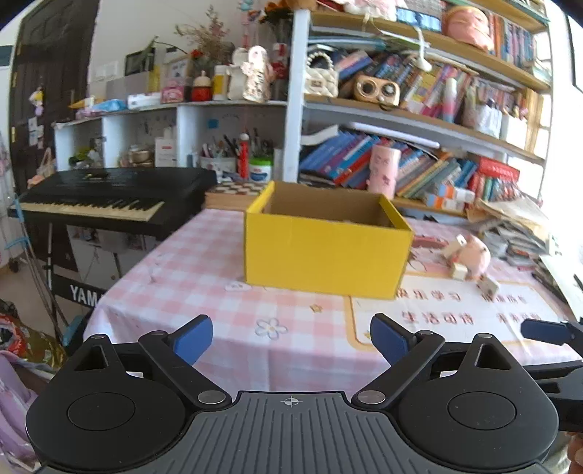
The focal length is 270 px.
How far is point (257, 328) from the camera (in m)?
0.33
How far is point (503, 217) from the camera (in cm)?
61.4
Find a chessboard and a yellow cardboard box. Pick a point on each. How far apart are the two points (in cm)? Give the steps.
Chessboard: pixel (227, 196), depth: about 69.1 cm
Yellow cardboard box: pixel (308, 239), depth: about 36.9 cm
Offset in the image plane: about 23.0 cm
Depth offset = 69.1 - 36.9 = 32.2 cm
Straight-line distance = sqrt(offset in the image plane^2 + depth offset^2) = sqrt(23.0^2 + 32.2^2) = 39.6 cm
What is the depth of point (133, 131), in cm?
102.8
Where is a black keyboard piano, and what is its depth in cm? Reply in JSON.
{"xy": [148, 201], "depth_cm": 68.0}
